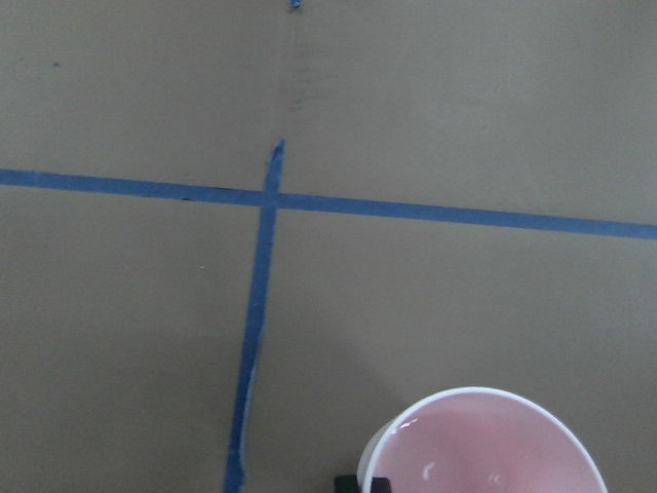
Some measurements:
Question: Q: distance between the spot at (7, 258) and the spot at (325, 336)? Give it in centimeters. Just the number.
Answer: 18.0

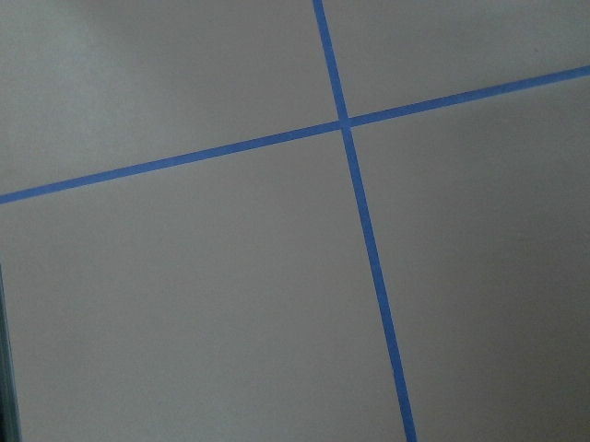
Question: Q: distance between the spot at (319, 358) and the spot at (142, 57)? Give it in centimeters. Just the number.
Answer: 37.5

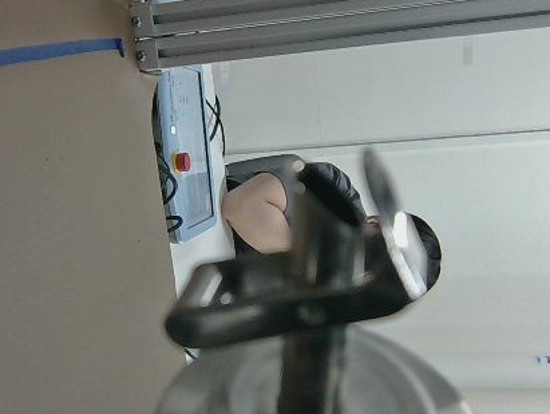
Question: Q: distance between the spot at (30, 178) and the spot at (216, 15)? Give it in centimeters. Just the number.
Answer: 24.7

